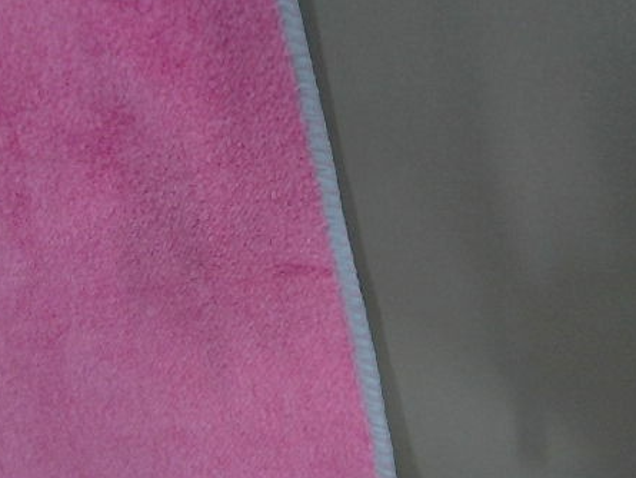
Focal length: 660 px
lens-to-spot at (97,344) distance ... 9.6 inches
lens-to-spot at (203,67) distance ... 8.5 inches
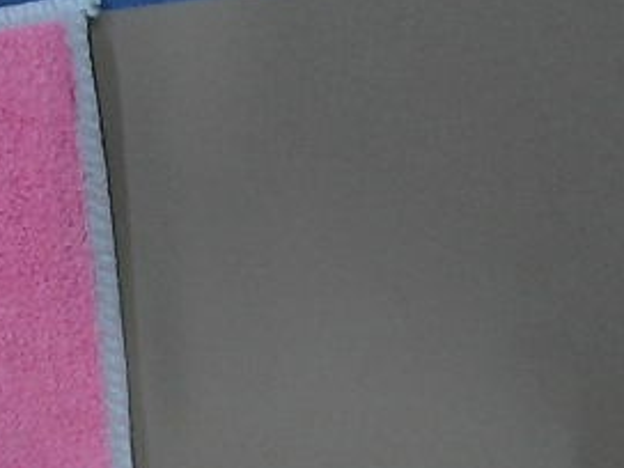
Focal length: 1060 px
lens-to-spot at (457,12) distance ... 9.2 inches
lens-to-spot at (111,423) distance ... 10.5 inches
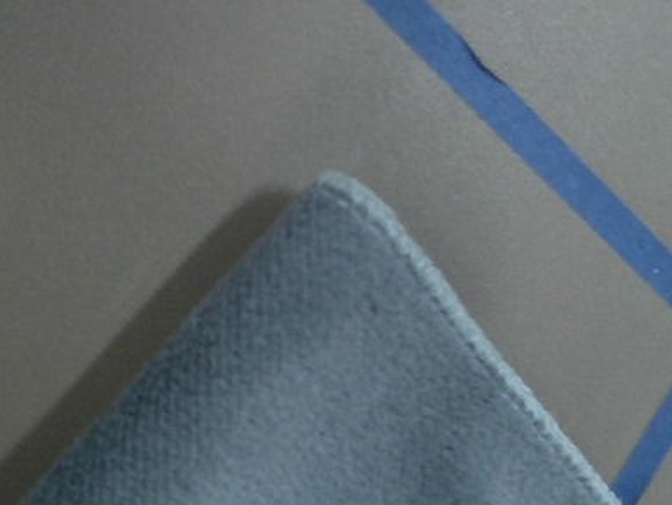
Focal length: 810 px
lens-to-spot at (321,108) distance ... 6.2 inches
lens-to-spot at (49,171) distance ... 5.5 inches
